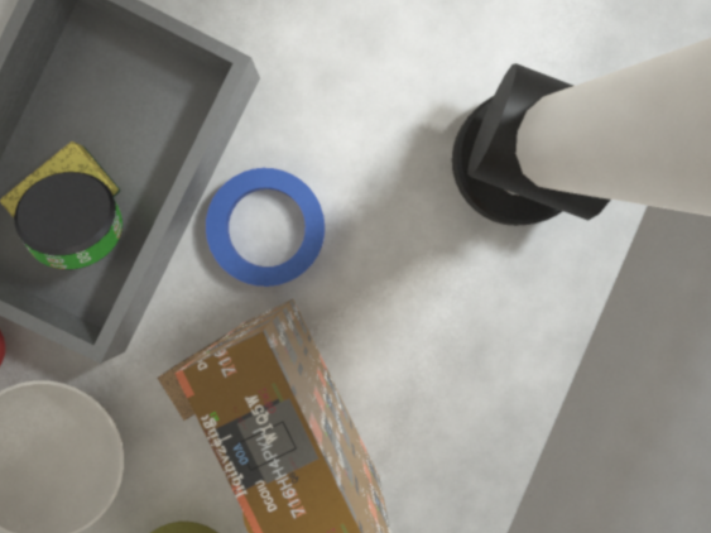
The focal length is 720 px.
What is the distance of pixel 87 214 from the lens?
2.045 feet

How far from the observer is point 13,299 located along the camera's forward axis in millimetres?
651

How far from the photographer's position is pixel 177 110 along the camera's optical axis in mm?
703

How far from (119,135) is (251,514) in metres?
0.432

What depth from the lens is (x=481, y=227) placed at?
71.7 cm

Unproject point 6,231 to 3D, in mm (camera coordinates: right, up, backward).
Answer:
(-338, 34, -701)

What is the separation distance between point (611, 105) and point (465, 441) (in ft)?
1.487

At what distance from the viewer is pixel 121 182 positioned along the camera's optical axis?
0.703 meters

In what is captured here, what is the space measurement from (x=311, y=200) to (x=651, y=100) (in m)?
0.426

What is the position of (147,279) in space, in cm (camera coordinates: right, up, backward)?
(-18.9, -1.2, -65.3)

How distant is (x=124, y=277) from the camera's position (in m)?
0.705

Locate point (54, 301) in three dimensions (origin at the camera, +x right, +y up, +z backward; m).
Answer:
(-0.293, -0.034, -0.703)

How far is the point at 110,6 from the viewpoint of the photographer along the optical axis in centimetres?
65.6

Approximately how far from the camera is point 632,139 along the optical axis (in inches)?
12.29

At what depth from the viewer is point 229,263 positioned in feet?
2.252
